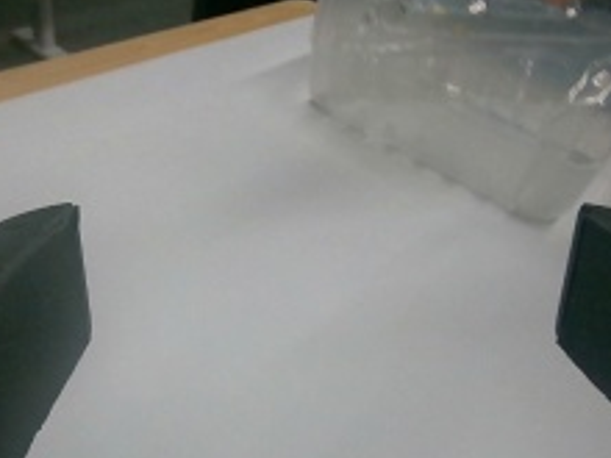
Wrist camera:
whether the point at (x=37, y=456) is farther from the viewer than the box at (x=476, y=120)
No
Less than 60 centimetres between the lens and the point at (x=106, y=395)?
Yes
The point at (x=218, y=76) closer than 90 centimetres to the lens?
Yes
depth from camera for the point at (x=98, y=87)
I need it in centimeters. Number only.
45.5
